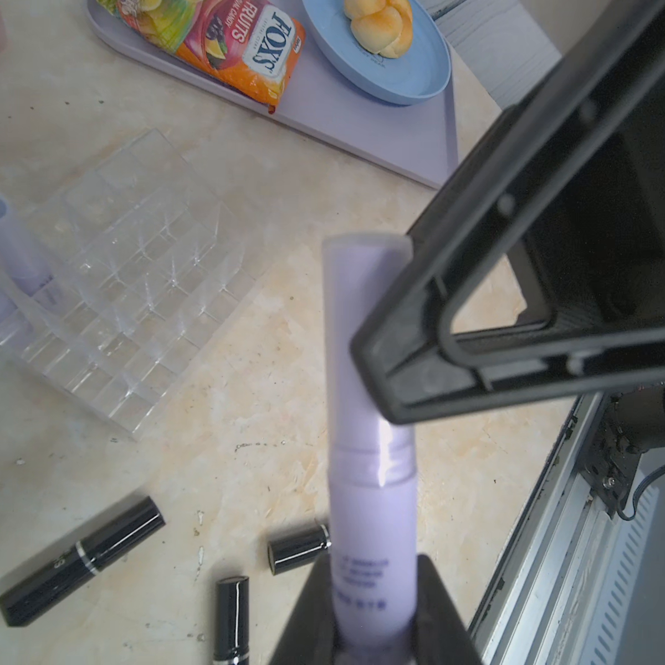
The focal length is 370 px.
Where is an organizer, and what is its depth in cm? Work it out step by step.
Pixel: (158, 261)
Edge pixels: (43, 376), (196, 175)
Apparent size = √((196 − 43)² + (376 − 175)²) = 253 px
Physical size ≈ 17.9 cm
Distance = focal length × physical size / apparent size = 370 × 17.9 / 253 = 26.2 cm
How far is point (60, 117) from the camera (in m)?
0.276
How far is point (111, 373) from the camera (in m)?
0.240
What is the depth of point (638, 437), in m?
0.402
